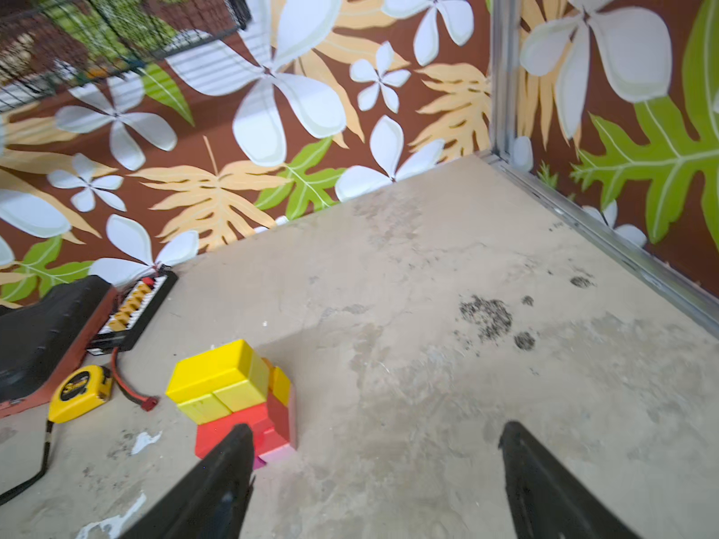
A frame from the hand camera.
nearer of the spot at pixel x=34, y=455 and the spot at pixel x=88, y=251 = the spot at pixel x=34, y=455
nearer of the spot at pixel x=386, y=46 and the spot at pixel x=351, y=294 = the spot at pixel x=351, y=294
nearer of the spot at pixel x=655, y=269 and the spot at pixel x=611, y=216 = the spot at pixel x=655, y=269
